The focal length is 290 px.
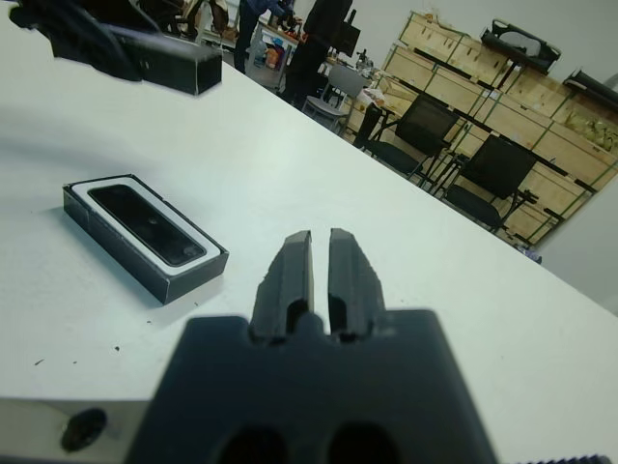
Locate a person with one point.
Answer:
[319, 43]

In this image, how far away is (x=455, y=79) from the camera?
2.821 meters

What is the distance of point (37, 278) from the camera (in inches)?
6.05

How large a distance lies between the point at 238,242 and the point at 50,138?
190 millimetres

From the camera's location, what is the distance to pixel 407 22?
2960mm

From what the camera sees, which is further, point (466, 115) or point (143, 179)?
point (466, 115)

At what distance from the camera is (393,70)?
122.81 inches

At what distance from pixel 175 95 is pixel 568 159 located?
3.157 metres

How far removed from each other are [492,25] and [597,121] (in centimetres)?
123.8

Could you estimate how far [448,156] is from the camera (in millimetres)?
2767

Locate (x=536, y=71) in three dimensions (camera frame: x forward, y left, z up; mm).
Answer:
(2468, -1912, 1556)

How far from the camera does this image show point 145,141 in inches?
12.16

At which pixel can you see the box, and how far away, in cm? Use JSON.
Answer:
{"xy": [126, 264], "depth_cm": 17.8}

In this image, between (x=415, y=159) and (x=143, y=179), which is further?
(x=415, y=159)

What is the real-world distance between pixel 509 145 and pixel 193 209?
280.9cm

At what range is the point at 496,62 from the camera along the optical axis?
8.589ft

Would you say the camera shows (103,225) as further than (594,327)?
No

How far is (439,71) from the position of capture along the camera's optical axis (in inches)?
113.36

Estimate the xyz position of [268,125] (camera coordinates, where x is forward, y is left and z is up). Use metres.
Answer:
(0.524, 0.091, 0.225)
